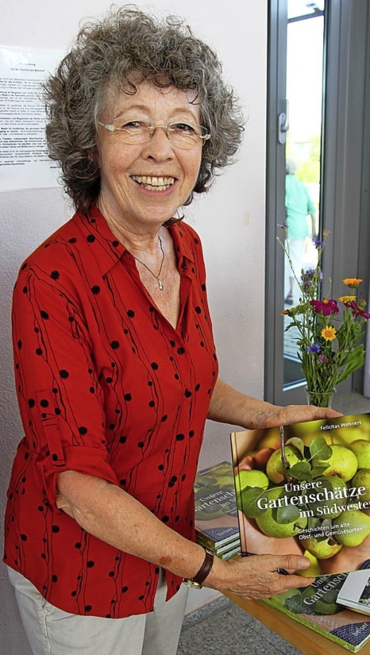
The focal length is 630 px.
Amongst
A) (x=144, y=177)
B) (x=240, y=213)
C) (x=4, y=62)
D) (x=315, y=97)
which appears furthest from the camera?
(x=315, y=97)

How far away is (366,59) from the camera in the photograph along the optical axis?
2.41 metres

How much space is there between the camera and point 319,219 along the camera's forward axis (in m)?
2.47

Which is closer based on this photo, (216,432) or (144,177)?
(144,177)

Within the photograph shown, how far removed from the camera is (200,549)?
0.98 metres

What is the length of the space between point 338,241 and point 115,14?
1645 mm

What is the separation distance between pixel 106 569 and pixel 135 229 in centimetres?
57

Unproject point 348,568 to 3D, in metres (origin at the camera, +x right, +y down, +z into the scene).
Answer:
(0.28, 0.42, 1.10)

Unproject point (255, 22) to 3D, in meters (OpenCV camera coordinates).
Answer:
(0.21, -0.89, 1.86)

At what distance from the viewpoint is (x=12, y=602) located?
1603 mm

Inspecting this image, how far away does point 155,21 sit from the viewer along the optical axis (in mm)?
1075

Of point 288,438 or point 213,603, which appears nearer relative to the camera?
point 288,438

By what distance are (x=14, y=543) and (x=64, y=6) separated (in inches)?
45.5

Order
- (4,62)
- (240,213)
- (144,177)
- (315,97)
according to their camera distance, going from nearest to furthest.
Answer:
1. (144,177)
2. (4,62)
3. (240,213)
4. (315,97)

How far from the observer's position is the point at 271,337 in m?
2.20

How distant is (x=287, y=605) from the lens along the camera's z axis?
1175 mm

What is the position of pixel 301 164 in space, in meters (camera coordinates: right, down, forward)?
(0.44, -0.61, 2.38)

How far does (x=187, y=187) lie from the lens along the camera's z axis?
42.5 inches

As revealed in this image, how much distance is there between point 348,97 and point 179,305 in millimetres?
1603

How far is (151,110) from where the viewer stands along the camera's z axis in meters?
0.98

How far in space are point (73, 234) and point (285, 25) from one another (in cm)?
136

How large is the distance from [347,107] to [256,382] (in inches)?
43.6

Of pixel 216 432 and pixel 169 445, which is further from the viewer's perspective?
pixel 216 432
